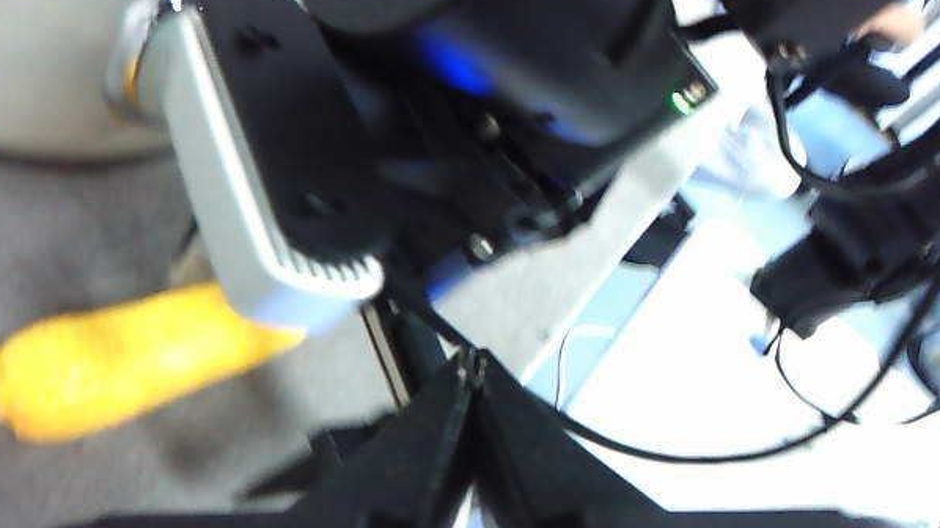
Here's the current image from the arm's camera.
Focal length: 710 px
- Relative to the corn, is the camera's pointing error a leftward one?
- No.
- For the corn to come late in a sideways sweep across the picture, which side should the sweep start on, right or left?
- Right.
- Suppose the lens faces north horizontally: is the pot at <52, 25> more to the west or east of the image centre?
- West.
- If the left and right halves of the photo were swapped, would the part of the pot at <52, 25> end up in the left half?
- No.
